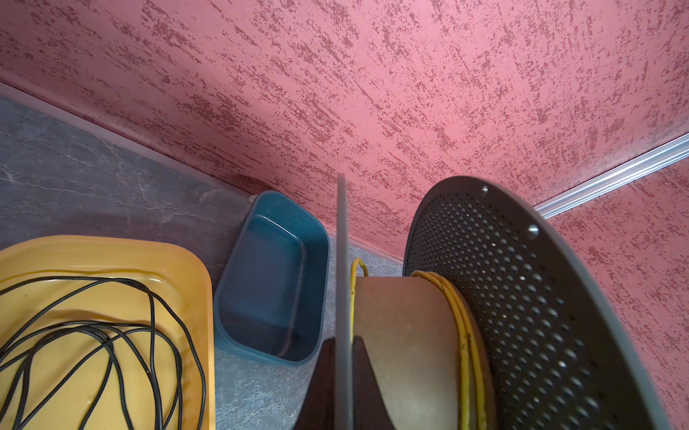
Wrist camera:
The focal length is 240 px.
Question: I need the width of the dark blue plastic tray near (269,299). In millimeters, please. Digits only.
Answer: 163

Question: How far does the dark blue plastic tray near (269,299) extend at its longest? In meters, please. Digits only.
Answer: 0.249

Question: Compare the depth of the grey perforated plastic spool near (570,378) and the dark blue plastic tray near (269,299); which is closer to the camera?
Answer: grey perforated plastic spool

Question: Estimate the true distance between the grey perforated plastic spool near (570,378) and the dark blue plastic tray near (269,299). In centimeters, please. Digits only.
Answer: 38.5

